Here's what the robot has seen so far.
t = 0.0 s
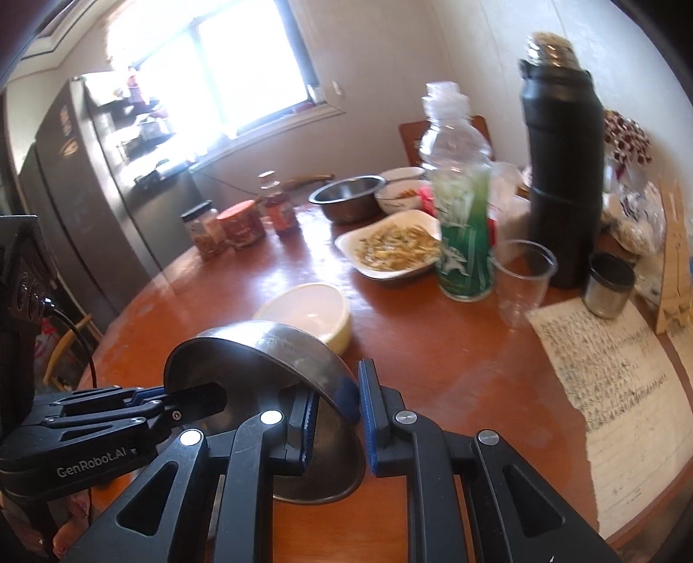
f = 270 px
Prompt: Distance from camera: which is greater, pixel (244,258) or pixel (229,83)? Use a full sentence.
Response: In this photo, of pixel (244,258) and pixel (229,83), the more distant one is pixel (229,83).

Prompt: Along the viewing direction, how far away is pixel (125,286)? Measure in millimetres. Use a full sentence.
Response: From the lens, pixel (125,286) is about 972 millimetres away.

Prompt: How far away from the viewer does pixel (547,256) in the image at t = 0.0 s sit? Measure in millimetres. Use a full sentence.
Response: Measured from the camera, pixel (547,256) in the image at t = 0.0 s is 202 millimetres away.

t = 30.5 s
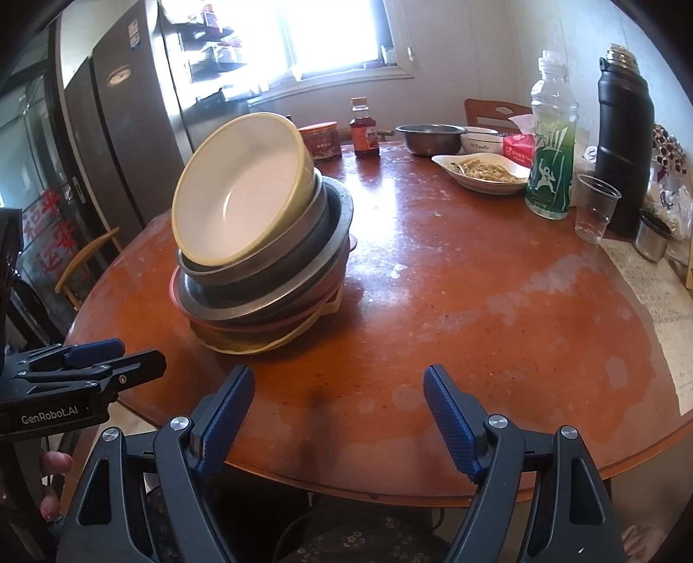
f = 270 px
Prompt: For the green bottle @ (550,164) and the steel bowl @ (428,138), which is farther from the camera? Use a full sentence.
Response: Between the green bottle @ (550,164) and the steel bowl @ (428,138), the one lying at greater depth is the steel bowl.

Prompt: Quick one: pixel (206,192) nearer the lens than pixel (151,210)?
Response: yes

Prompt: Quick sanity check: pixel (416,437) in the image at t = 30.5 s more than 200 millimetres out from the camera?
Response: no

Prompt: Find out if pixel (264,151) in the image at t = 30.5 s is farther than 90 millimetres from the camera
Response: yes

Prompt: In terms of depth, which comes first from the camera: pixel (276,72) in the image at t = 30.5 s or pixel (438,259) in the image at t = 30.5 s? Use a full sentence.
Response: Of pixel (276,72) in the image at t = 30.5 s and pixel (438,259) in the image at t = 30.5 s, nearest the camera position is pixel (438,259) in the image at t = 30.5 s.

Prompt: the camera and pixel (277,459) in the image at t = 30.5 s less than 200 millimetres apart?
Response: yes

